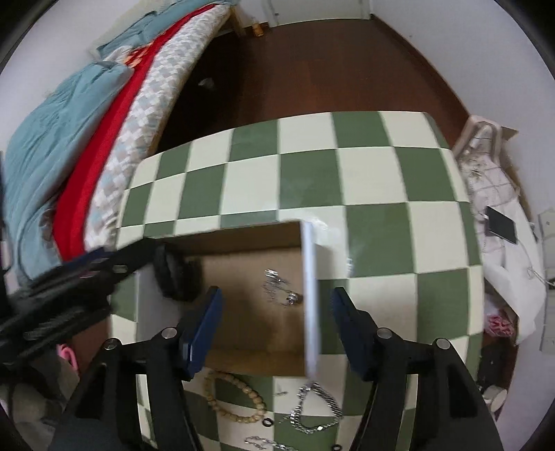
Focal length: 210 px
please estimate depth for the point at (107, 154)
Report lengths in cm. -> 37.3 centimetres.
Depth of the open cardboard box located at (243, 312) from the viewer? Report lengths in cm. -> 22.2 centimetres.
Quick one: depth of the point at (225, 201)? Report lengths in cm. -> 26.6 centimetres.
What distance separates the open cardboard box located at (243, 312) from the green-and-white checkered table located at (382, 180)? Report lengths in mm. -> 216 millimetres.
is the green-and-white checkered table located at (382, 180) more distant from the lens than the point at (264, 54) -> No.
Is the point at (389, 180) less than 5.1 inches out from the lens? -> No.
